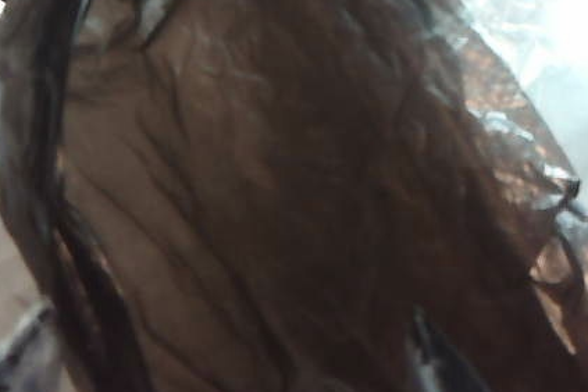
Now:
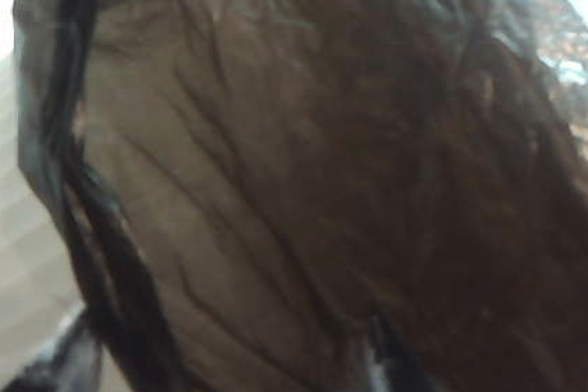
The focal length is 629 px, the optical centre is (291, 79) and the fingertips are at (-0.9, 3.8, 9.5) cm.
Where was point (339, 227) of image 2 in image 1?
[288, 265]
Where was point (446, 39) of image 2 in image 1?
[386, 92]
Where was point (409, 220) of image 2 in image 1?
[352, 258]
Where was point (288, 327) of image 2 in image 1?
[240, 359]
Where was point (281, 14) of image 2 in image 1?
[237, 69]
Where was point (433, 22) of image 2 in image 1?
[374, 77]
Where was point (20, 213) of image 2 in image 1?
out of view
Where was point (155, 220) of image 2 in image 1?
[116, 257]
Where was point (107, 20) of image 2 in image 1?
[76, 70]
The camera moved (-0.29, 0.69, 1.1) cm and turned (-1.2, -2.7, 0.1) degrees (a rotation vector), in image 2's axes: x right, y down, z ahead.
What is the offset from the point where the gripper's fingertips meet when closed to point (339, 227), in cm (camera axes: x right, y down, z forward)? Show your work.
Same point in image 1: (288, 265)
Lens distortion: small
Without the rotation = (288, 265) rotated by (1.2, 2.7, -0.1) degrees = (318, 251)
Parallax in y = 251 - 227 = 24 px
Pixels from centre = 251 - 79 = 172 px
Depth = (focal length * move down - pixels from centre * move ahead) / parallax = (629 * 0.69 - 172 * 1.1) / 24 = (434.01 - 189.2) / 24 = 244.81 / 24 = 10.2 cm
Right of the camera = (x - centre x) * depth / focal length = (339 - 291) * 10.2 / 629 = 0.8 cm
Down from the camera = (y - centre y) * depth / focal length = (227 - 79) * 10.2 / 629 = 2.4 cm
From the fingertips = (right, down, depth) - fingertips = (0.8, 2.4, 10.2) - (-0.9, 3.8, 9.5) = (1.7, -1.4, 0.7) cm
Between the fingers? maybe
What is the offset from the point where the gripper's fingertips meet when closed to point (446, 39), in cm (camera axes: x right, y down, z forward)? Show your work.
Same point in image 1: (386, 92)
Lens distortion: small
Without the rotation = (386, 92) rotated by (1.2, 2.7, -0.1) degrees = (417, 79)
Parallax in y = 79 - 39 = 40 px
Pixels from centre = 79 - 79 = 0 px
Depth = (focal length * move down - pixels from centre * move ahead) / parallax = (629 * 0.69 - 0 * 1.1) / 40 = (434.01 - 0) / 40 = 434.01 / 40 = 10.9 cm
Right of the camera = (x - centre x) * depth / focal length = (446 - 291) * 10.9 / 629 = 2.7 cm
Down from the camera = (y - centre y) * depth / focal length = (39 - 79) * 10.9 / 629 = -0.7 cm
From the fingertips = (right, down, depth) - fingertips = (2.7, -0.7, 10.9) - (-0.9, 3.8, 9.5) = (3.6, -4.5, 1.4) cm
Between the fingers? no
